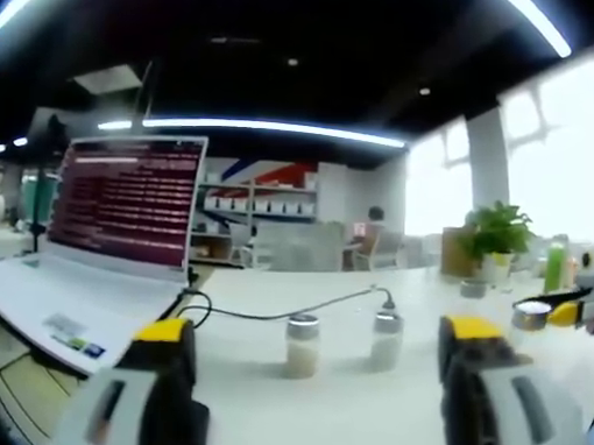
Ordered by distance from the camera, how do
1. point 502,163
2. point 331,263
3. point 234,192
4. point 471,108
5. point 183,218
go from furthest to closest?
1. point 234,192
2. point 471,108
3. point 502,163
4. point 331,263
5. point 183,218

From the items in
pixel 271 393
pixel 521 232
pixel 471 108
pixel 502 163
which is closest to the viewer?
pixel 271 393

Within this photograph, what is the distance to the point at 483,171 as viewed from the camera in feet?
7.631

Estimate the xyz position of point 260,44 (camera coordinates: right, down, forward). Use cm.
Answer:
(-41.7, -178.6, 198.0)

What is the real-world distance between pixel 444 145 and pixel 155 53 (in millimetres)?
4117

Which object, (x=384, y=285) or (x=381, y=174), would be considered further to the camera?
(x=381, y=174)

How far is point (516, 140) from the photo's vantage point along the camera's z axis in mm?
1794

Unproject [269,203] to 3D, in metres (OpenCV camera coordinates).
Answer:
(-0.571, -0.397, 5.046)

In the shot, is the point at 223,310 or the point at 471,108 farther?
the point at 471,108

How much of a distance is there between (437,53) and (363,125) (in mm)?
2001

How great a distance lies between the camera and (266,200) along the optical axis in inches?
198.70

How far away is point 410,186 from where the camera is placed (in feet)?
13.267

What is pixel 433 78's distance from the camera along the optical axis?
84.59 inches

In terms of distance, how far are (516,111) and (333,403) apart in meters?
3.226

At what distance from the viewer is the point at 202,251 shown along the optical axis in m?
4.809

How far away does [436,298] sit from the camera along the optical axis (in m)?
0.683

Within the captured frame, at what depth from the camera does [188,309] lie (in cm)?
53.8

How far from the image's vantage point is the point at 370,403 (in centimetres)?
23.3

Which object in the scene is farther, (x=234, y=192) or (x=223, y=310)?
(x=234, y=192)

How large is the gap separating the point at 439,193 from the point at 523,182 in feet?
5.051

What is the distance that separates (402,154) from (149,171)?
4.747 meters

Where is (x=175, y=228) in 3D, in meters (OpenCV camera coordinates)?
(-0.191, 0.011, 0.349)

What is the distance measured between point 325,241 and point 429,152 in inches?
118.73
